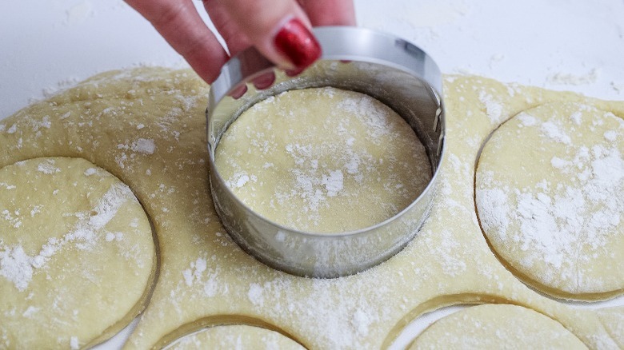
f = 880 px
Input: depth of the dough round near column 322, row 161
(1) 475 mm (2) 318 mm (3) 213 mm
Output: 2
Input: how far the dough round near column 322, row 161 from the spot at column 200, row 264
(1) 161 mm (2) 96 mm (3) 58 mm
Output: 3
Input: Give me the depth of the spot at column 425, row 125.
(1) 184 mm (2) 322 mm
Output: 2
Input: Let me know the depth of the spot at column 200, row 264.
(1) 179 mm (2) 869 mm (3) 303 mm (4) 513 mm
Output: 3
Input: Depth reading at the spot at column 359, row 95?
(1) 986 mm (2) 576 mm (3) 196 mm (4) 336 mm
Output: 4
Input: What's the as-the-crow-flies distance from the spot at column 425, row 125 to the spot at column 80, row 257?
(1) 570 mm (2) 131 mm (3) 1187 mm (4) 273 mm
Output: 2
